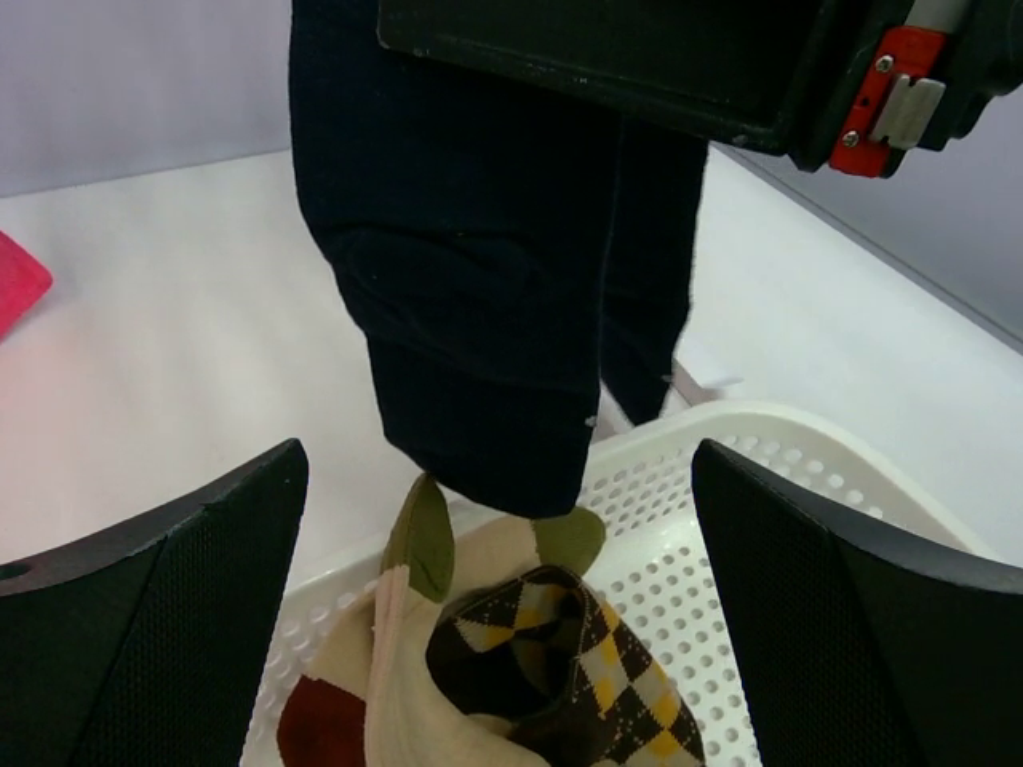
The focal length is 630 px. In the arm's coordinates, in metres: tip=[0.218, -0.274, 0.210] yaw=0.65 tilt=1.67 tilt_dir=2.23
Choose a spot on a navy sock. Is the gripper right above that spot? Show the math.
Navy sock: pixel (480, 290)
Spot straight below the gripper: (460, 706)
Offset right in the image ≈ -0.008 m, after correcting for the viewing angle (in raw pixels, the point is right of the landing spot)
Offset up in the image ≈ 0.036 m
Image right, in the arm's axes = (cos(yaw), sin(yaw)) = (cos(0.65), sin(0.65)) = (0.796, 0.605)
Image up, in the arm's axes = (-sin(yaw), cos(yaw)) = (-0.605, 0.796)
Move = offset right × image right + offset up × image up = -0.008 × (0.796, 0.605) + 0.036 × (-0.605, 0.796) = (-0.028, 0.024) m
Target = tip + move = (0.218, -0.274) + (-0.028, 0.024) = (0.190, -0.250) m
Distance to move = √((-0.028)² + 0.024²) = 0.037 m
Lined up (within 0.02 m)? 0.037 ≥ 0.02, so no
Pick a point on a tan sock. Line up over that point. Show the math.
Tan sock: pixel (400, 699)
Spot straight below the gripper: (460, 706)
Offset right in the image ≈ -0.024 m
Offset up in the image ≈ -0.007 m
Image right, in the arm's axes = (cos(yaw), sin(yaw)) = (cos(0.65), sin(0.65)) = (0.796, 0.605)
Image up, in the arm's axes = (-sin(yaw), cos(yaw)) = (-0.605, 0.796)
Move = offset right × image right + offset up × image up = -0.024 × (0.796, 0.605) + (-0.007) × (-0.605, 0.796) = (-0.015, -0.020) m
Target = tip + move = (0.218, -0.274) + (-0.015, -0.020) = (0.203, -0.294) m
Distance to move = √((-0.015)² + (-0.020)²) = 0.025 m
Already lined up (within 0.02 m)? 0.025 ≥ 0.02, so no
